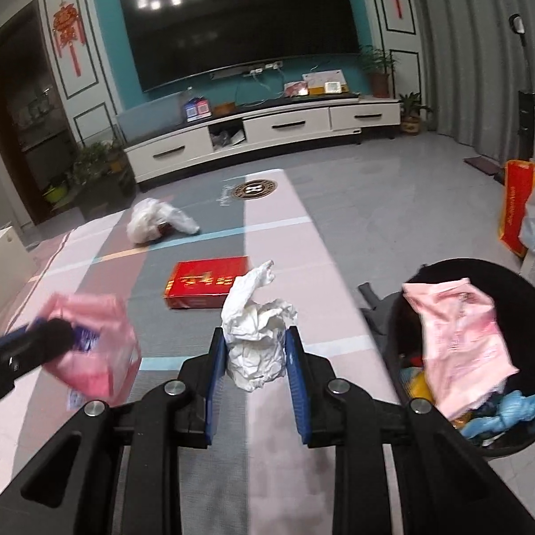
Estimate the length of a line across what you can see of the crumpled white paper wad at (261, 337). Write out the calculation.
Real size ~ 4.9 cm
Opposite edges: (252, 269), (268, 382)
Size in pixels = sqrt((268 - 252)**2 + (382 - 269)**2) = 114 px
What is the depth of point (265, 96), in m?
1.75
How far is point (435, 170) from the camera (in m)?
1.34
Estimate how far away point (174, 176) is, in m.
1.82
